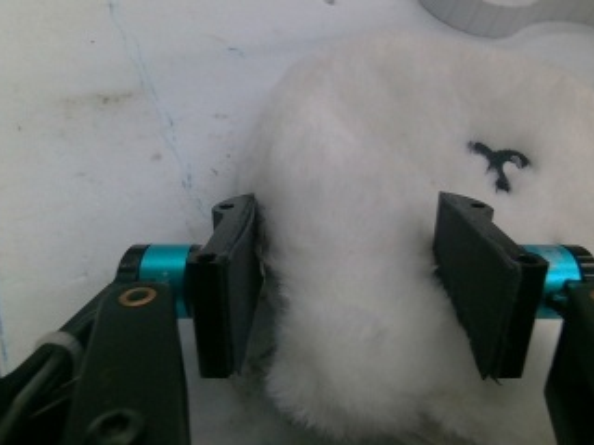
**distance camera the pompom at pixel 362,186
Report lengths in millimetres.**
104 mm.

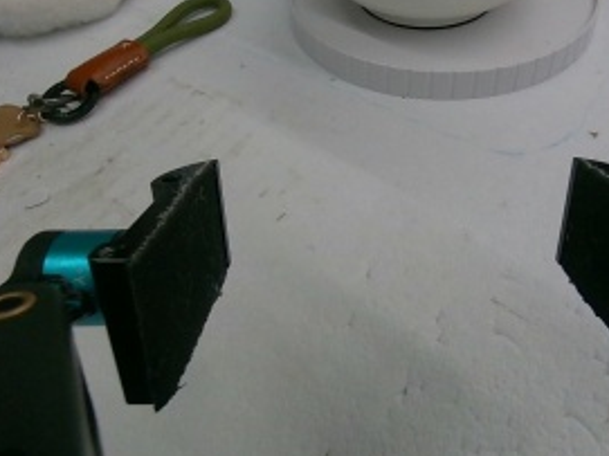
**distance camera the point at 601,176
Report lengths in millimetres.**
92 mm.

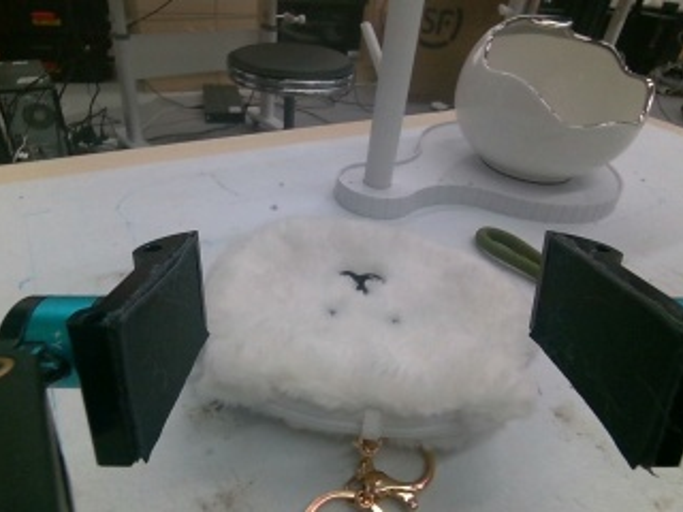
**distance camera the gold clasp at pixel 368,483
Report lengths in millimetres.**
166 mm.

